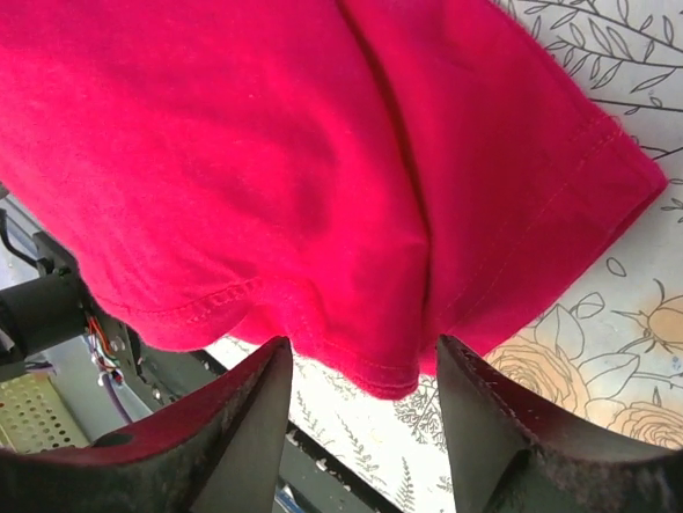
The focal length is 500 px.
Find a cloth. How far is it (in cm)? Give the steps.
Position in the image: (325, 173)
Edges: (20, 199), (651, 199)
Size in the image = 651 - 20 = 631 px
True size ~ 18.3 cm
Depth = focal length * true size / size in the image = 500 * 18.3 / 631 = 14.5 cm
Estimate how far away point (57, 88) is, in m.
0.129
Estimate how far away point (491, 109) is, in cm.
12.8
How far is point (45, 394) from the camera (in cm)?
76.3
